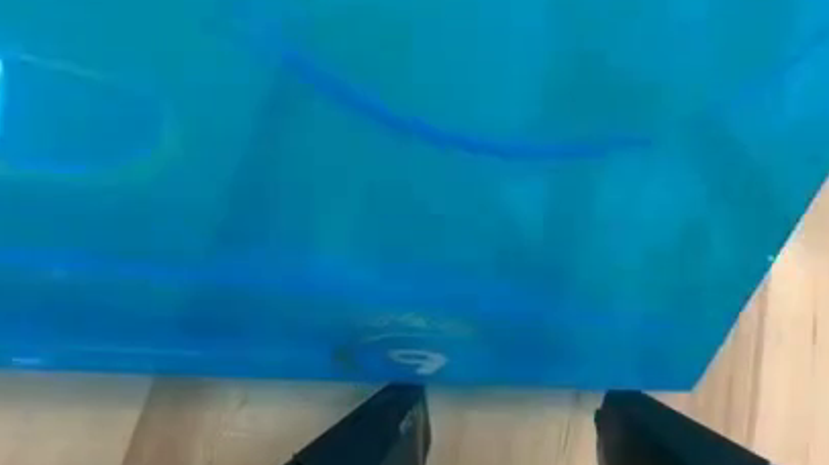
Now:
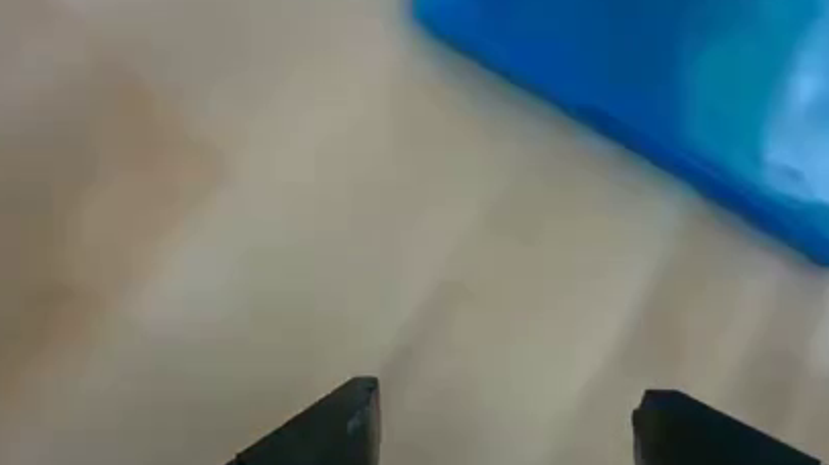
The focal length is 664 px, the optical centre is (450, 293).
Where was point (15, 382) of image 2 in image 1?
out of view
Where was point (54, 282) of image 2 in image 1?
out of view
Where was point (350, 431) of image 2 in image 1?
on the gripper
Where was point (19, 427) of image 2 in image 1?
out of view
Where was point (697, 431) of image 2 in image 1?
on the gripper
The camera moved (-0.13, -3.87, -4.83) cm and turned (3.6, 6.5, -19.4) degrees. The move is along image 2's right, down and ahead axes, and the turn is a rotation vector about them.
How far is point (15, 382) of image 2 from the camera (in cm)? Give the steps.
Same point in image 1: out of view, so can't triangulate
Depth by eye ≈ 10.0 cm
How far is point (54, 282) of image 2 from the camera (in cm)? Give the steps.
Same point in image 1: out of view, so can't triangulate
Depth by eye ≈ 10.3 cm
